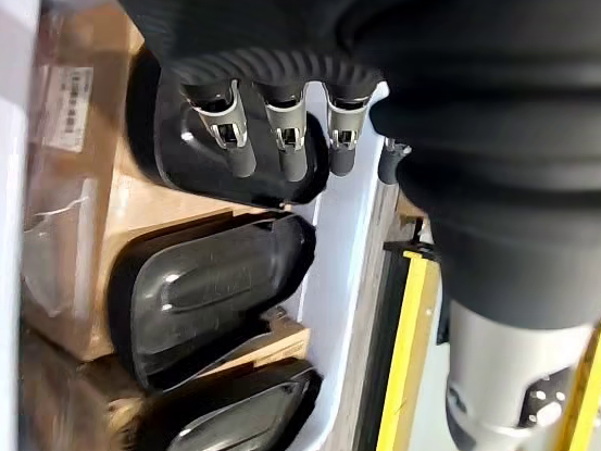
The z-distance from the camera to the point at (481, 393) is 6.8 cm.
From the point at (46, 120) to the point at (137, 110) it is 12.5 cm.
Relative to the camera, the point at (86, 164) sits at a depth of 32.2 cm.
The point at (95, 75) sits 32.1 cm from the camera.
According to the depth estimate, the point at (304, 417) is 48.8 cm from the camera.
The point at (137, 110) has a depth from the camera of 29.9 cm.
